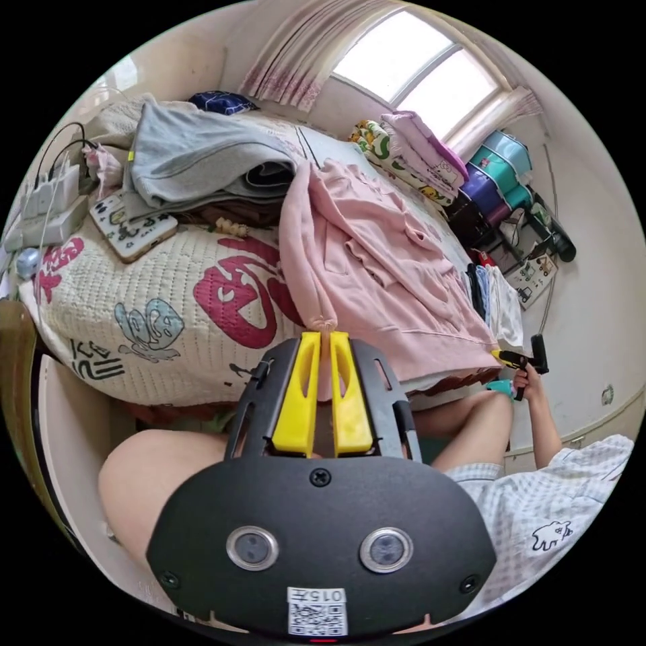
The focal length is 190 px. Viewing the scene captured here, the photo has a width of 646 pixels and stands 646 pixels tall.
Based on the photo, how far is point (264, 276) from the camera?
0.856ft

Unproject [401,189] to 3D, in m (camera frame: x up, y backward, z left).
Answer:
(1.047, -1.118, -0.575)

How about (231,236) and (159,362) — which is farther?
(231,236)

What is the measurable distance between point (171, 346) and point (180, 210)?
21.4 cm

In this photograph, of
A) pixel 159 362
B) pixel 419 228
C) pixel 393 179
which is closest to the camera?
pixel 159 362

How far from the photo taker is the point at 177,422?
1.160ft

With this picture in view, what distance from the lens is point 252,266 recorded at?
254 mm

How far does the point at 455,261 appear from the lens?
91.6 cm

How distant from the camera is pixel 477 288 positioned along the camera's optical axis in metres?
0.738

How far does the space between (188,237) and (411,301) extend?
0.439 metres

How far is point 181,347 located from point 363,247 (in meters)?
0.369

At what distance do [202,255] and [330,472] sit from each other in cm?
27.8

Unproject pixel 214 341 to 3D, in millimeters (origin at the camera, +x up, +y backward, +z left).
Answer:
(-14, -207, 133)

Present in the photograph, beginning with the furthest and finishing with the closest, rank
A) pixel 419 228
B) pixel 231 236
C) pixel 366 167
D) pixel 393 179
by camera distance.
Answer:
pixel 393 179, pixel 366 167, pixel 419 228, pixel 231 236

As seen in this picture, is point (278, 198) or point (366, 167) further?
point (366, 167)

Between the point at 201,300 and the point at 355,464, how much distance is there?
0.751ft

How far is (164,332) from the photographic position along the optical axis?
17.1 cm

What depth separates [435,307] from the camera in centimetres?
42.0

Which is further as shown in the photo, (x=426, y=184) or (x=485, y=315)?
(x=426, y=184)

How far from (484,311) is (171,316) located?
3.427ft

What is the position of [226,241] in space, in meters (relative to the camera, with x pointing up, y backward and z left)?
(0.136, -0.253, 0.152)

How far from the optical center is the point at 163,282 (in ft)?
0.579

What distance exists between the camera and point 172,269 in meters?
0.186
